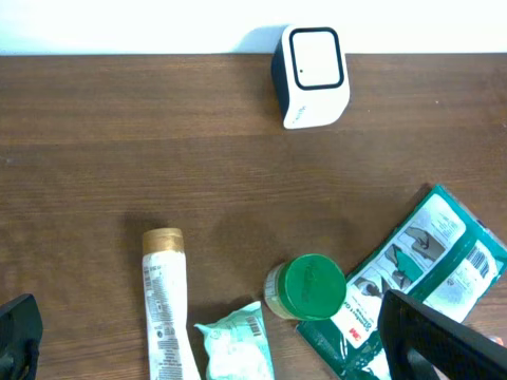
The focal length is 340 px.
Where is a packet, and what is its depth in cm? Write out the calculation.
Position in the image: (236, 337)
Opposite edges: (207, 351), (266, 340)
Apparent size = sqrt((266 - 207)**2 + (351 - 340)**2) = 60 px
Actual size ~ 6.5 cm
Distance = focal length * actual size / apparent size = 340 * 6.5 / 60 = 36.8 cm
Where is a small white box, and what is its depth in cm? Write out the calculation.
Position in the image: (308, 58)
Opposite edges: (302, 26), (317, 125)
Apparent size = sqrt((317 - 302)**2 + (125 - 26)**2) = 100 px
Actual size ~ 13.7 cm
Distance = focal length * actual size / apparent size = 340 * 13.7 / 100 = 46.6 cm
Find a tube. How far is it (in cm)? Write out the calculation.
Position in the image: (170, 353)
Opposite edges: (146, 307), (186, 303)
Apparent size = sqrt((186 - 146)**2 + (307 - 303)**2) = 40 px
Actual size ~ 4.5 cm
Distance = focal length * actual size / apparent size = 340 * 4.5 / 40 = 38.2 cm
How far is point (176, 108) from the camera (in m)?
0.500
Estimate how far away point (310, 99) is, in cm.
45.9
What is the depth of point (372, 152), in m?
0.517
